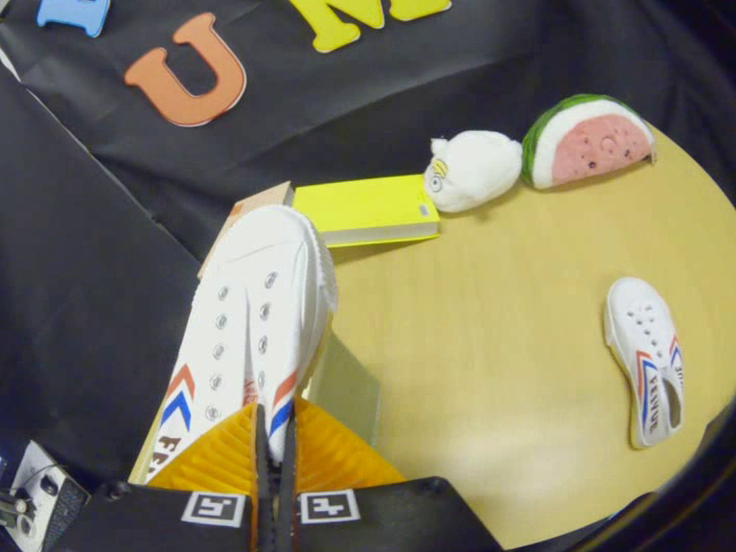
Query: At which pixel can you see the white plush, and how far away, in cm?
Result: (474, 169), 54 centimeters
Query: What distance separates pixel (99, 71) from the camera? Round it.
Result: The camera is 54 centimeters from pixel (99, 71).
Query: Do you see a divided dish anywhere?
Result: No
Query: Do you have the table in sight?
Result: Yes
